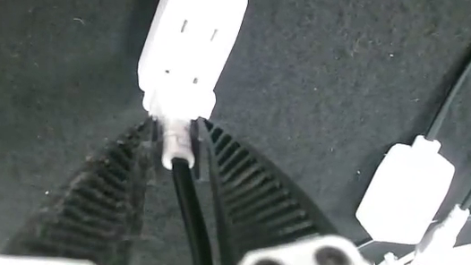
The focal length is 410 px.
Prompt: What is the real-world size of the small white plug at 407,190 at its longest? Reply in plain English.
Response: About 5.7cm, I think.

